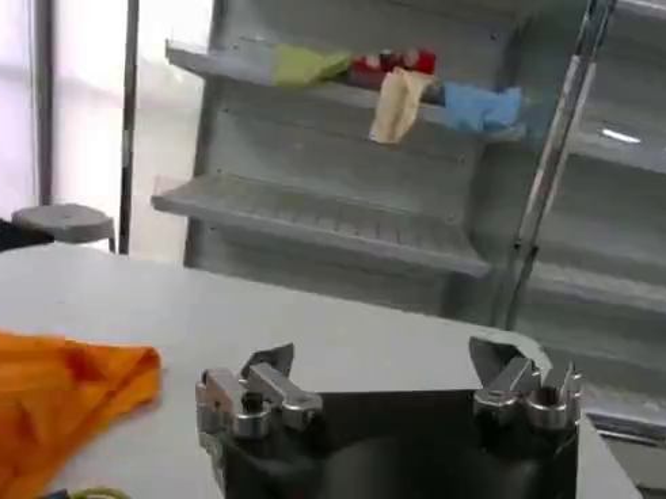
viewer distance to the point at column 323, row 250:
155 centimeters
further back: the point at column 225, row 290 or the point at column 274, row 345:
The point at column 225, row 290
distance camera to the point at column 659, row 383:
145 centimeters
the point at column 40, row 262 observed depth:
61 centimeters
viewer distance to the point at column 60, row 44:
171 centimeters
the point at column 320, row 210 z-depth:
137 centimeters
